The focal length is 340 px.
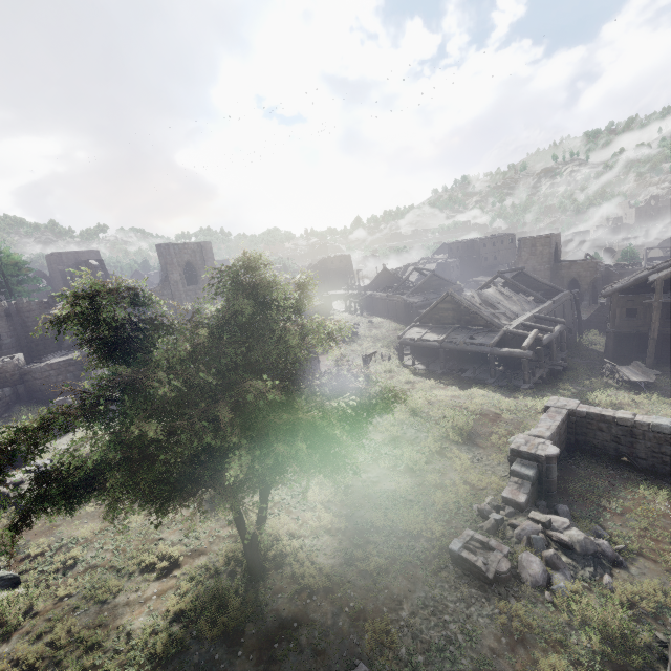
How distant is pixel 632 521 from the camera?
1219 cm

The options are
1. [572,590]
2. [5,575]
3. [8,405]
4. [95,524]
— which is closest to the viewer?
[572,590]

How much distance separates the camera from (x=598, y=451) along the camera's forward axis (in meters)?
16.1

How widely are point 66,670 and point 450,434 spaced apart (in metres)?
16.4

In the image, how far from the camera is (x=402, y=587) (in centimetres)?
995

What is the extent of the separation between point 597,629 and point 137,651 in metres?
11.5

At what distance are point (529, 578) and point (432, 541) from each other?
288cm

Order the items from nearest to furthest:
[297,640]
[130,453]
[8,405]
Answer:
[130,453] < [297,640] < [8,405]

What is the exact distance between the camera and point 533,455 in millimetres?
13445

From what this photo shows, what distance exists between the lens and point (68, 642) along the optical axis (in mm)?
8734

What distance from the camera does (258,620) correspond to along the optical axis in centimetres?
920

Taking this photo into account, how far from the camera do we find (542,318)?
28281mm

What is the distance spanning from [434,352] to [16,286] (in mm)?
43741

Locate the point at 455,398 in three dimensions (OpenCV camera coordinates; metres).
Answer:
(8.05, 4.25, 22.48)

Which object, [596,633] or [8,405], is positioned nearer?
[596,633]

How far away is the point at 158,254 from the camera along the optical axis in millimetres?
36844

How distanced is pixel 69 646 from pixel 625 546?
16.5 metres

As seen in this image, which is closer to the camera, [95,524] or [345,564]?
[345,564]

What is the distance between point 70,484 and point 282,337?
571cm

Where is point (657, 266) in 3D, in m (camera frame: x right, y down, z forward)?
(27.39, -5.83, 28.50)

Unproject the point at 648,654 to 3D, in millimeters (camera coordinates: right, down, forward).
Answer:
(7586, 7739, 8133)

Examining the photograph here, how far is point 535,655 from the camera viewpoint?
8164 mm

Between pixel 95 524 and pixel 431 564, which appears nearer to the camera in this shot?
pixel 431 564
